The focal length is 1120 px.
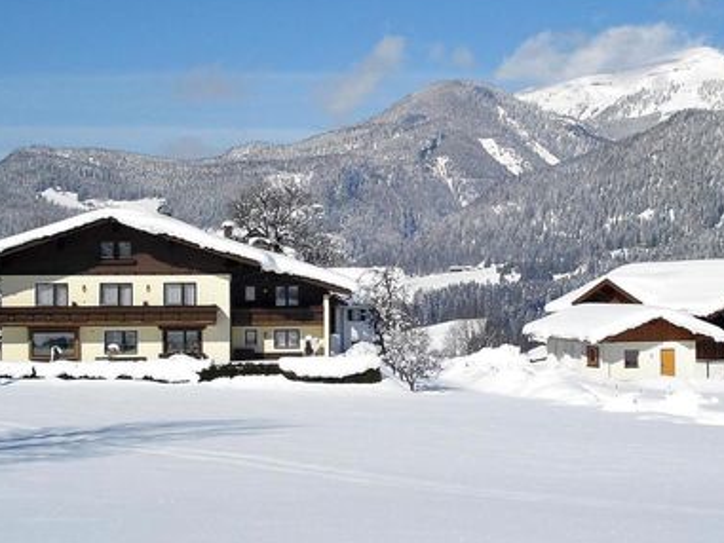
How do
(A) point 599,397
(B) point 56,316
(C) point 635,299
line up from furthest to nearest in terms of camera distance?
1. (C) point 635,299
2. (B) point 56,316
3. (A) point 599,397

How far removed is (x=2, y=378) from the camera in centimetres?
4278

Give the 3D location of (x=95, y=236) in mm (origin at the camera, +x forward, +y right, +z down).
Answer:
(51820, -11922, -1604)

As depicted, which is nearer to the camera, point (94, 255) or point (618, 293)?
point (94, 255)

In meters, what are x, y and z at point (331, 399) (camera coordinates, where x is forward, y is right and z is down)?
(36.00, -0.95, 4.07)

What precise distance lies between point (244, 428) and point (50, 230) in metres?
27.9

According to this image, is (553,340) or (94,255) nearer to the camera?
(94,255)

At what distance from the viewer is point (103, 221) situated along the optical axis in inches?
2020

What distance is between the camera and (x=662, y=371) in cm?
5369

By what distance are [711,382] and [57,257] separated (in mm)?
30586

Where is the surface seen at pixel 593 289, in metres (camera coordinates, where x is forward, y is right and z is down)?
(63.88, 13.38, 1.06)

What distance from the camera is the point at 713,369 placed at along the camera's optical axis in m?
54.5

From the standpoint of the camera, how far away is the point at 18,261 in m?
51.7

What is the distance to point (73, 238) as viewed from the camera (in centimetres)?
5176

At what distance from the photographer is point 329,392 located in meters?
39.2

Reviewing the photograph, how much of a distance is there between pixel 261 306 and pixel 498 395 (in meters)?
16.4

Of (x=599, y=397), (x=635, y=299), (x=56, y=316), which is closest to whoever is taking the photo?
(x=599, y=397)

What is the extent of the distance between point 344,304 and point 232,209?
14.3 m

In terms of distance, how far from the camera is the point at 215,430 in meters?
25.1

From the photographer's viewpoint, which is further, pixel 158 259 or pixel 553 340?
pixel 553 340

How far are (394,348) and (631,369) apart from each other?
1190 centimetres

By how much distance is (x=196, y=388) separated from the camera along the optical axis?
40240 millimetres

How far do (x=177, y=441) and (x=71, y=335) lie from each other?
29.9 meters
